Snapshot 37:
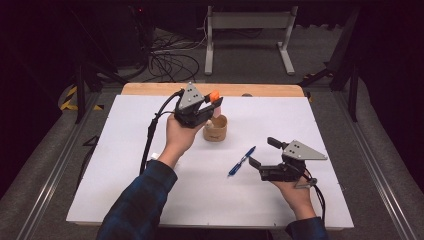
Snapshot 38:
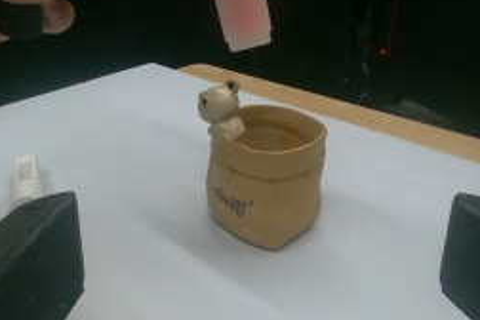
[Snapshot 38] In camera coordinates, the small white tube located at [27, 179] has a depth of thirty-four centimetres.
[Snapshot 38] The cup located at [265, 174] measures eight centimetres across.
